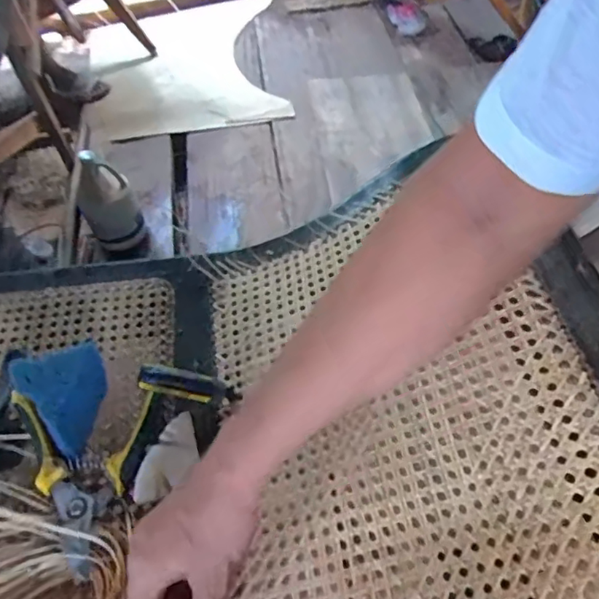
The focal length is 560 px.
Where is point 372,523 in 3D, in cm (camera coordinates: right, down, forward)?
(5.4, 16.6, 41.6)

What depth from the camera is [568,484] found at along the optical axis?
36.6cm

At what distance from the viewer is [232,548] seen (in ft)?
1.184

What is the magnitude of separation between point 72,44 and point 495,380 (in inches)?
96.26

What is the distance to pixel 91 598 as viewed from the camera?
438 millimetres

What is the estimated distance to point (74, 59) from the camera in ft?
7.264

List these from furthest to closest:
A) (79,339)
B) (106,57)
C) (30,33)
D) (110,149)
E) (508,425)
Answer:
(106,57)
(110,149)
(30,33)
(79,339)
(508,425)

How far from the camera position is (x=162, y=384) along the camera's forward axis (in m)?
0.500

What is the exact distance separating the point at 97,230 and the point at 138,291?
1108 millimetres

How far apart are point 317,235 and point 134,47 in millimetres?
2066

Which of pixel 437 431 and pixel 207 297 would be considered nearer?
pixel 437 431

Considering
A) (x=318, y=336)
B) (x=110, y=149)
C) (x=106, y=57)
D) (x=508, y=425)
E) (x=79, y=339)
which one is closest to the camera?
(x=318, y=336)

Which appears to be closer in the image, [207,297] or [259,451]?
[259,451]

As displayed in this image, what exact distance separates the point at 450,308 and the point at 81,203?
4.699 ft

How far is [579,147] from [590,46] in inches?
1.72

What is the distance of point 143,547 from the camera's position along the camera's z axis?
1.219ft

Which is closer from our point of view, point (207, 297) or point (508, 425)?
point (508, 425)

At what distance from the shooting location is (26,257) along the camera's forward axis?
1.663 m

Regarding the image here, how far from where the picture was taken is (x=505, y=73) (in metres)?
0.276

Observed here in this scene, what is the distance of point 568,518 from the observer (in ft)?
1.169

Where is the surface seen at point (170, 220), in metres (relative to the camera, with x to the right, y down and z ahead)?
(-0.394, -0.241, 1.704)

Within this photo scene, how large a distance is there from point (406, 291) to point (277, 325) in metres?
0.255

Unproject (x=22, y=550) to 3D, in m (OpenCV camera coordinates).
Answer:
(-0.217, 0.197, 0.438)
